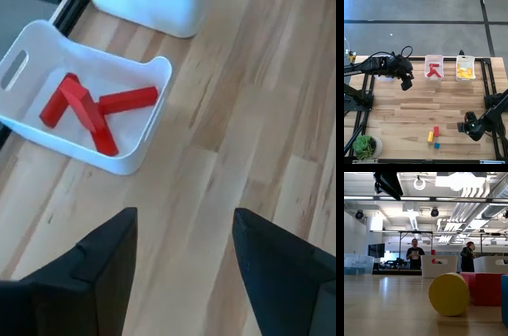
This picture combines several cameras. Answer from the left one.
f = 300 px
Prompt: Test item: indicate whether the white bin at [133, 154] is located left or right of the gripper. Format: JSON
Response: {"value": "left"}

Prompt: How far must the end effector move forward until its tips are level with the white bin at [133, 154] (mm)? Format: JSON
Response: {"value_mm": 207}

